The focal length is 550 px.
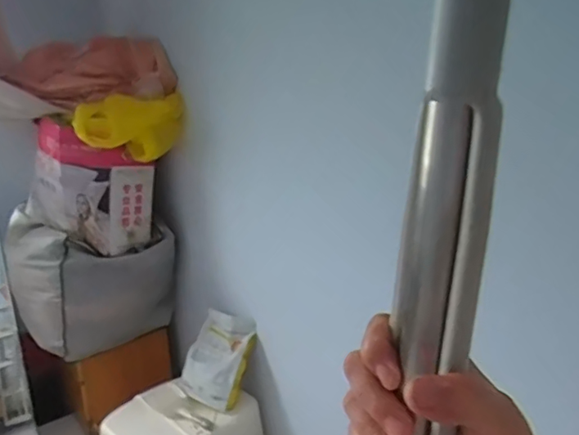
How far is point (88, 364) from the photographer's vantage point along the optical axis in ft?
7.149

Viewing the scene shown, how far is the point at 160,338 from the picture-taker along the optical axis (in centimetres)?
227.7

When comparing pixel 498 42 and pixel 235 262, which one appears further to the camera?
pixel 235 262

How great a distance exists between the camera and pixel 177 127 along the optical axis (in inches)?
71.22

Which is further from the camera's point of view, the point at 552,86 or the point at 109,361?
the point at 109,361

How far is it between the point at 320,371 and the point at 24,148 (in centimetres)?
133.8

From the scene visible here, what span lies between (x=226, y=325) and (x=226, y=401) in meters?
0.259

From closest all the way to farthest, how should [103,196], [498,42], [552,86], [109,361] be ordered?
[498,42] < [552,86] < [103,196] < [109,361]

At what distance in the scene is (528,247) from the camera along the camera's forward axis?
0.506 meters

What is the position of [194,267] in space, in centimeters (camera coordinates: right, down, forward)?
(-35.9, 18.9, 205.4)

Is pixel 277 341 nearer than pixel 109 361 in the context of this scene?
Yes

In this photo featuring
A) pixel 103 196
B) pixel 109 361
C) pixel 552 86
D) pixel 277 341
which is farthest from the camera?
pixel 109 361

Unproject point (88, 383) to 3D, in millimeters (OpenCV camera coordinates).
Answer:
(-810, 671, 2200)

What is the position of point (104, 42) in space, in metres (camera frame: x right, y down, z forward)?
(-0.624, -0.588, 1.836)

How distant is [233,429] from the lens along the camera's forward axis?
1.755 meters

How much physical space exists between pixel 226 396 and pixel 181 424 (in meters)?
0.161

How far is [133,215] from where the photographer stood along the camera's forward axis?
2.057 metres

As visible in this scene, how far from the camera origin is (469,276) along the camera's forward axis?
0.784ft

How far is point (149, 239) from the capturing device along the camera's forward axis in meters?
2.109

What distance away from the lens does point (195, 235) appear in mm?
1937

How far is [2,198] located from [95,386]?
839 mm

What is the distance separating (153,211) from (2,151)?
1.952 ft

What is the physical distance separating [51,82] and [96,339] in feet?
3.172
